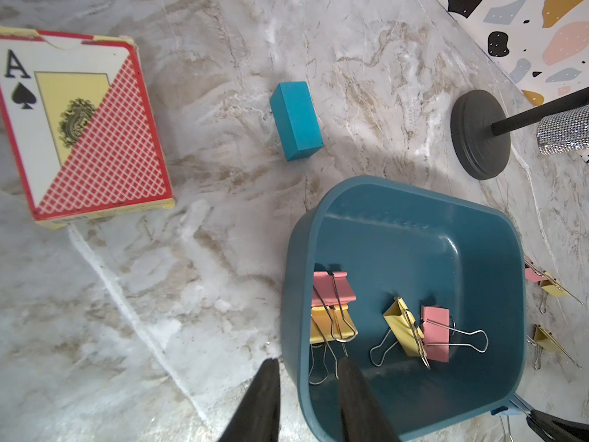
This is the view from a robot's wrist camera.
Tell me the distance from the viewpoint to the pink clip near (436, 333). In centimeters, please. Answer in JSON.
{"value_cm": 24.0}
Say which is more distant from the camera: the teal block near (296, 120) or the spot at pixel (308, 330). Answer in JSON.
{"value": "teal block near (296, 120)"}
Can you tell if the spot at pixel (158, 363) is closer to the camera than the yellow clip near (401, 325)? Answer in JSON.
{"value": true}
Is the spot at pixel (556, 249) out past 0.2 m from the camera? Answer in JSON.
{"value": true}
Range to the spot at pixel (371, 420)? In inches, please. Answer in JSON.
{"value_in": 2.3}
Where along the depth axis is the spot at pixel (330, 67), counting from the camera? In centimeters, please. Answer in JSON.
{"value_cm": 24.6}
